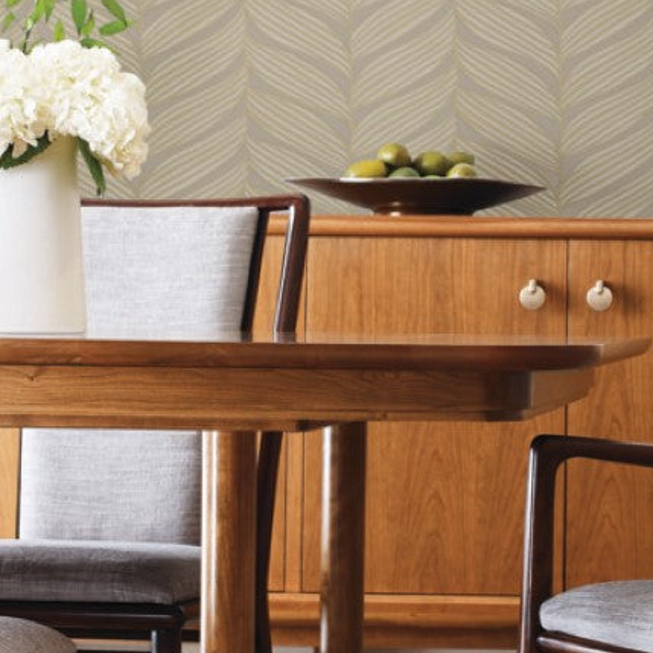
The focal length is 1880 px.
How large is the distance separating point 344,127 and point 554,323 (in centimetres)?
77

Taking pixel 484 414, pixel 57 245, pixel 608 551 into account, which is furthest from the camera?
pixel 608 551

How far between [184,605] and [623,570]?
1139 millimetres

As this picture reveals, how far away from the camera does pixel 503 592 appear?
3.34m

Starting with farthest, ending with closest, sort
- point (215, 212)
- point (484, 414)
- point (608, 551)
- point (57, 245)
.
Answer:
point (608, 551)
point (215, 212)
point (57, 245)
point (484, 414)

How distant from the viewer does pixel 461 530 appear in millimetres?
3348

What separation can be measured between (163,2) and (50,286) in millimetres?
1883

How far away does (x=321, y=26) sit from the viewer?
3.86 meters

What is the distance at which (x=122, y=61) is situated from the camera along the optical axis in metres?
3.93

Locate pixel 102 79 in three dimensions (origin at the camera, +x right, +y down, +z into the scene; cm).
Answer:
(-25, -28, 212)

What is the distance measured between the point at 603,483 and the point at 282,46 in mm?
1171

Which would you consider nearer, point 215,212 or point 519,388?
point 519,388

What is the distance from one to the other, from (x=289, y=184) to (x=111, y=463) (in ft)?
4.13

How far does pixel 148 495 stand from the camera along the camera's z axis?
8.68 ft

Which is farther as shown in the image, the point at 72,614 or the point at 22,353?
the point at 72,614

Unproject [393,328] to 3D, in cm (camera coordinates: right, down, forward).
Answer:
(12, 0, 333)

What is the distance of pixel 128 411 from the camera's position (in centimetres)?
170

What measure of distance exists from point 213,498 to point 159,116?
6.92ft

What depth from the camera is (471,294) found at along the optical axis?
3.33 meters

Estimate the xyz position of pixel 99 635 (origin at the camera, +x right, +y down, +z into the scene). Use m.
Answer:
(-0.29, 0.39, 2.47)

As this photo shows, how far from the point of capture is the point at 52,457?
2.70 meters

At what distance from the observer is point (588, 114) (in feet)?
12.5

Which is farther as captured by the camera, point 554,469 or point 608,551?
point 608,551
